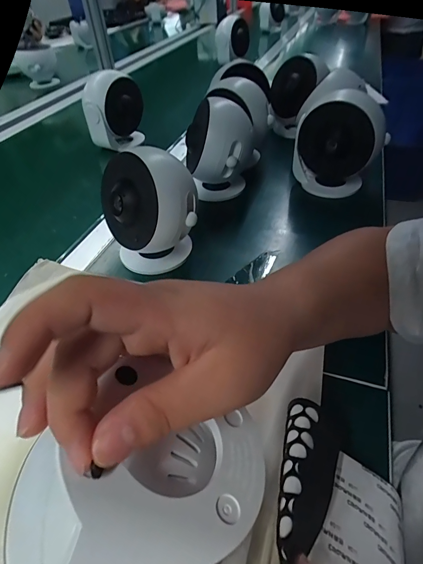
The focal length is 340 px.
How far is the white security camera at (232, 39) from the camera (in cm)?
117.6
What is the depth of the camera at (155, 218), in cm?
39.4
